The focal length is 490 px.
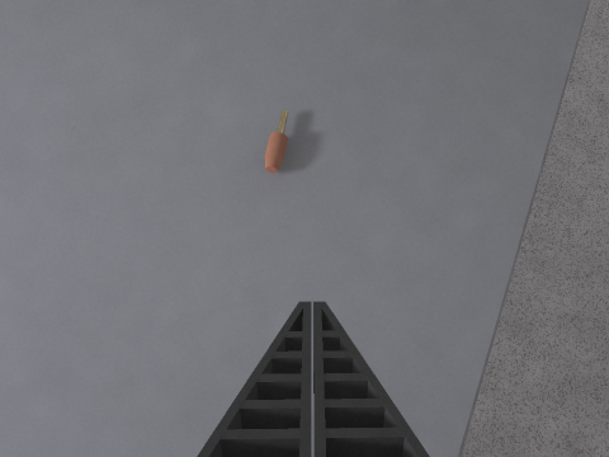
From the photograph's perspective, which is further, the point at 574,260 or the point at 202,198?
the point at 574,260

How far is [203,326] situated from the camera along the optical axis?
24.0 cm

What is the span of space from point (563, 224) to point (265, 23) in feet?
3.08

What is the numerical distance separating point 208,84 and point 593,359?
943mm

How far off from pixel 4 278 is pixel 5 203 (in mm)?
42

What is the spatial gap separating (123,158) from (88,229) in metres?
0.04

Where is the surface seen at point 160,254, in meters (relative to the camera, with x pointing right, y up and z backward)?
(-0.073, -0.013, -0.254)

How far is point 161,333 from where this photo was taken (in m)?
0.24

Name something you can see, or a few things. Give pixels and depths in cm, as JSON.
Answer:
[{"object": "plug", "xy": [277, 146], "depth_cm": 27.0}]

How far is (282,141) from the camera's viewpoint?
0.893 feet

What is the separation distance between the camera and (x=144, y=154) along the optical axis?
0.909ft

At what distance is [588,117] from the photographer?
3.792ft

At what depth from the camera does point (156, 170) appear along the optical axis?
0.27m

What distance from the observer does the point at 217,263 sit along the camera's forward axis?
25.3 centimetres

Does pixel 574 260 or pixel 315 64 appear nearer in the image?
pixel 315 64

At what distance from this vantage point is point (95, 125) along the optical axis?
0.28 meters

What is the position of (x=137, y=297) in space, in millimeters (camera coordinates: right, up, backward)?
(-82, -34, -245)
